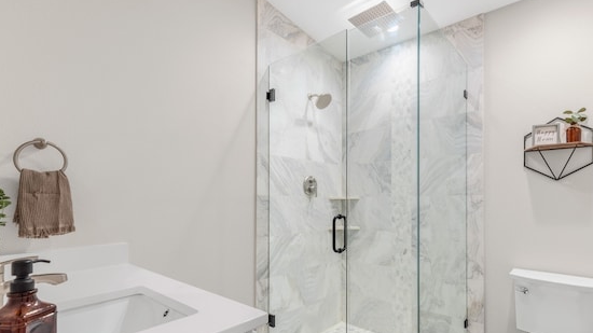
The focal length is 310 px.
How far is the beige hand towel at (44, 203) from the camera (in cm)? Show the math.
Endpoints: (43, 171), (43, 238)
True size ≈ 25.3 cm
Size in pixels = 238 − 171 = 67 px
Distance from the camera = focal length × true size ÷ size in pixels = 310 × 25.3 ÷ 67 = 117.1 cm
